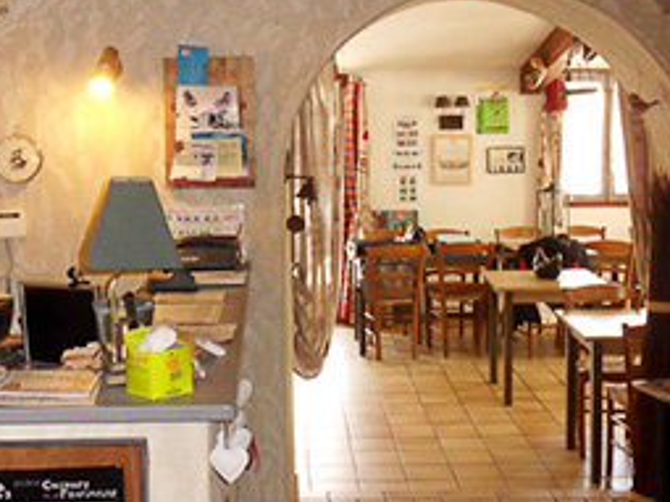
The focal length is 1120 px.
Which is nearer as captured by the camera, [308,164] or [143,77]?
[143,77]

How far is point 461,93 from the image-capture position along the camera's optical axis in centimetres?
983

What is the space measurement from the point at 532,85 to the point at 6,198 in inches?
240

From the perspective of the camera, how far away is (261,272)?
460 cm

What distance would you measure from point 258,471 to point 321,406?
7.98 feet

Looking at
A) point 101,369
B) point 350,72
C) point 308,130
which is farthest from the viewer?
point 350,72

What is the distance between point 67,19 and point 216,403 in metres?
2.33

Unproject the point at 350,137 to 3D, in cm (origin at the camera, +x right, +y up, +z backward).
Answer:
(13, 97, -958)

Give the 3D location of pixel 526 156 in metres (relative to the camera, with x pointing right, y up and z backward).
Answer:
(1.68, 0.84, -9.94)

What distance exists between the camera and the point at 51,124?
14.8 feet

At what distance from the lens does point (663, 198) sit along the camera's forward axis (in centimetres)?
488

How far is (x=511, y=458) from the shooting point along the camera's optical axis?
6.10 metres

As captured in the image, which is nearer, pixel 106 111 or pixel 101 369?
pixel 101 369

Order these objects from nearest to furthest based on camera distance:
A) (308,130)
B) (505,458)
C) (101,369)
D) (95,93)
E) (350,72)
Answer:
(101,369) < (95,93) < (505,458) < (308,130) < (350,72)

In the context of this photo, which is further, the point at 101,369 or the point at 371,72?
the point at 371,72

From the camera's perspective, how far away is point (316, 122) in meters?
7.76

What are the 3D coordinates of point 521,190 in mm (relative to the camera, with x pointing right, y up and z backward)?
(1637, 542, -9993)

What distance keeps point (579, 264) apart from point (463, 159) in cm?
170

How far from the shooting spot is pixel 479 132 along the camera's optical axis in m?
9.88

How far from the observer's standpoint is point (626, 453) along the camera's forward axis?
6.24m

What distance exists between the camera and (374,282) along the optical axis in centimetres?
824

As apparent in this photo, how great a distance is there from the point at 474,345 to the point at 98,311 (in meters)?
5.79

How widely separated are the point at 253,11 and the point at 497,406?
3.49 m
